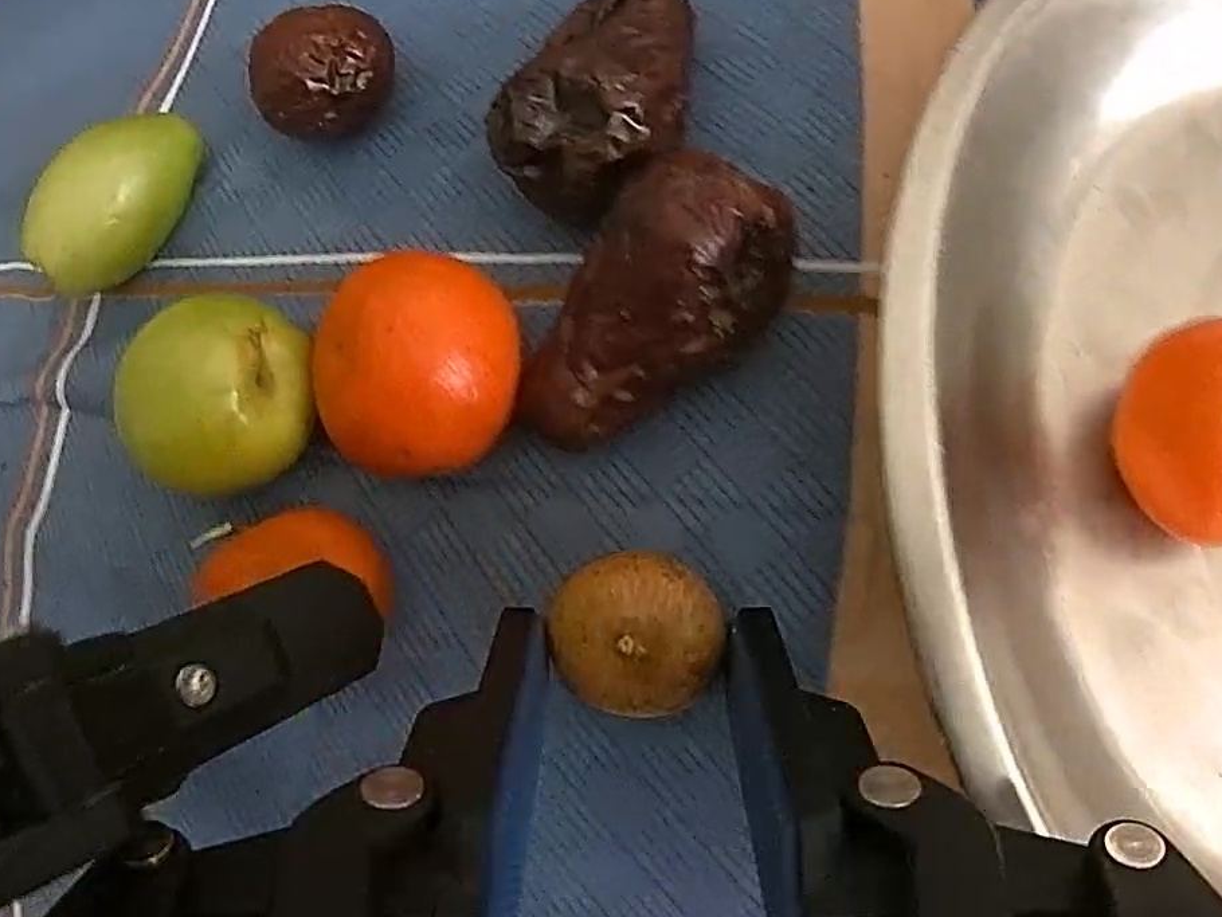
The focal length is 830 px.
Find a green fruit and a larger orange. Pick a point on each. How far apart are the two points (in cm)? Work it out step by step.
Green fruit: at (105, 204), depth: about 15.9 cm
Larger orange: at (418, 339), depth: about 12.5 cm
Difference across the image: about 9.6 cm
Depth difference = 15.9 - 12.5 = 3.4 cm
Straight-line distance = sqrt(difference across the image^2 + depth difference^2) = sqrt(9.6^2 + 3.4^2) = 10.2 cm
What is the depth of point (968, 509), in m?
0.11
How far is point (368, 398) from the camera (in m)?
0.13
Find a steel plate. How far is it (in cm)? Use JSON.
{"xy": [1171, 689], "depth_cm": 11.0}
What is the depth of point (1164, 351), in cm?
10.7
